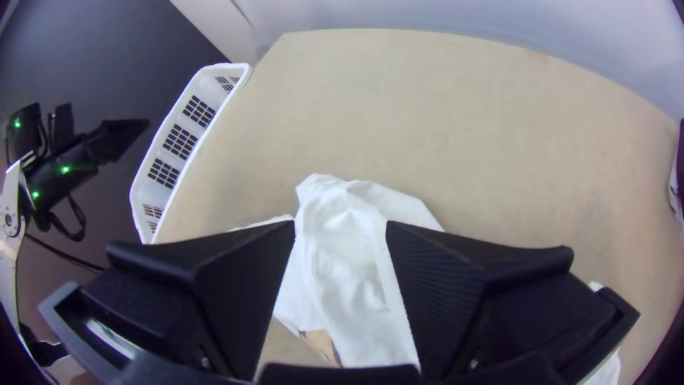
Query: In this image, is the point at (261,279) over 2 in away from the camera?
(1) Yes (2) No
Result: (1)
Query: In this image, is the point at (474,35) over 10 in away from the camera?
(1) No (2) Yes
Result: (2)
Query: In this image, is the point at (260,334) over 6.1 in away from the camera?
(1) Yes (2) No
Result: (2)
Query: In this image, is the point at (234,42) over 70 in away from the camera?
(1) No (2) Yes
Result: (1)
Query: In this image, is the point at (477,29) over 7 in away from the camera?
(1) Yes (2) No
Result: (1)
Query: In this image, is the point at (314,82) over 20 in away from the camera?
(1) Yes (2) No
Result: (2)
